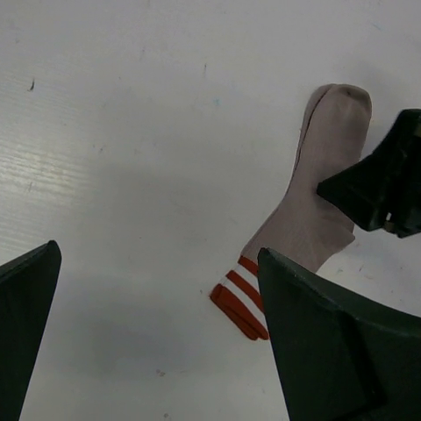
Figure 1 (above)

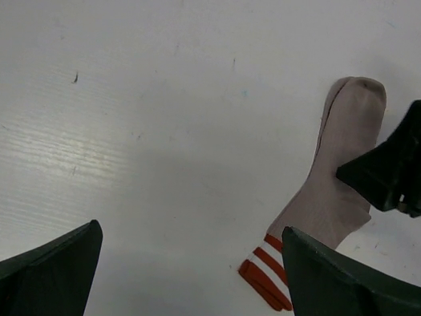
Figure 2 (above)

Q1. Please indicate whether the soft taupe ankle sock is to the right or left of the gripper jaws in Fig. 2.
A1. right

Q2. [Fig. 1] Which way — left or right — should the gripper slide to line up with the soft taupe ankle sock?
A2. right

